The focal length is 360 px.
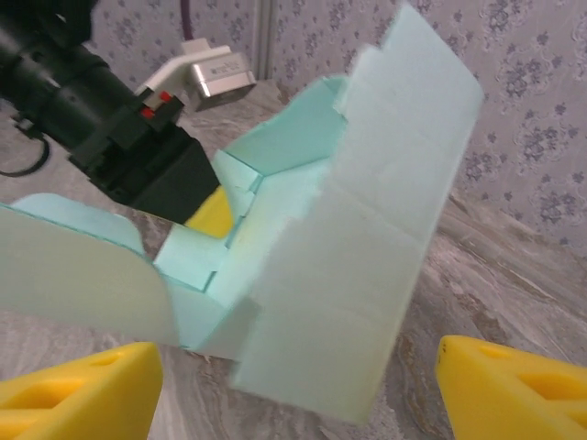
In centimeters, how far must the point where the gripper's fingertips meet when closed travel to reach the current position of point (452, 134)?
7.2

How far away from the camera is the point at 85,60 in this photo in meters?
0.21

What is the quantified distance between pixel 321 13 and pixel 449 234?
49.0 centimetres

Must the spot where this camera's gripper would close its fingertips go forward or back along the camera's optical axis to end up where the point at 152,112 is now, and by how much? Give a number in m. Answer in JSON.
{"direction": "forward", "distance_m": 0.111}

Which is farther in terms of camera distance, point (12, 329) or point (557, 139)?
point (557, 139)

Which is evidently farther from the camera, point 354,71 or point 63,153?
point 63,153

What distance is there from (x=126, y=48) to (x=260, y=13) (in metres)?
0.29

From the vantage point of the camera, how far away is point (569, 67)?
0.41 meters

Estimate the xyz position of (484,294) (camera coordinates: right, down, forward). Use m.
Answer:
(0.200, 0.078, 0.374)

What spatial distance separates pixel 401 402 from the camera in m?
0.27

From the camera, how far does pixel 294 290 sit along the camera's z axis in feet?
0.24

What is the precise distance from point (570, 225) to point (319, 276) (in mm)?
519

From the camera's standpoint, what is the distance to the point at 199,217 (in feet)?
0.77

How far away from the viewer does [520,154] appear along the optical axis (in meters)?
0.48

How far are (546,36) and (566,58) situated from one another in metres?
0.04

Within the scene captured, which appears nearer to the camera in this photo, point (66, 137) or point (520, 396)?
point (520, 396)

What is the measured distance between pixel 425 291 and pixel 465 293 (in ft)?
0.14

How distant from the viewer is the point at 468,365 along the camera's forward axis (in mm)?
78

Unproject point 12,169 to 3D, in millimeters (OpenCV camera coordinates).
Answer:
(-351, -64, 440)

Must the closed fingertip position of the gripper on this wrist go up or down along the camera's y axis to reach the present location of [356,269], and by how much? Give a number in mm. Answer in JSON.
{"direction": "up", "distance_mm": 24}

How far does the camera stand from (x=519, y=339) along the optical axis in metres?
0.33

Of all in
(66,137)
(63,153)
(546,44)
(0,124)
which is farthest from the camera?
(0,124)

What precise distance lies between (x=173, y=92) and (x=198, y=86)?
1.6cm

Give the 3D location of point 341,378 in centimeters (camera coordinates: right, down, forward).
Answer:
(1.1, 3.6, 8.1)

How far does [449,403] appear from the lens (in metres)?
0.09

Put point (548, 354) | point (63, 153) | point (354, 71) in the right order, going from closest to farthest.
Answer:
point (354, 71), point (548, 354), point (63, 153)

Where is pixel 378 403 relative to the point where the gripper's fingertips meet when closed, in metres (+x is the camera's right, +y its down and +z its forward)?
(0.063, 0.104, 0.178)
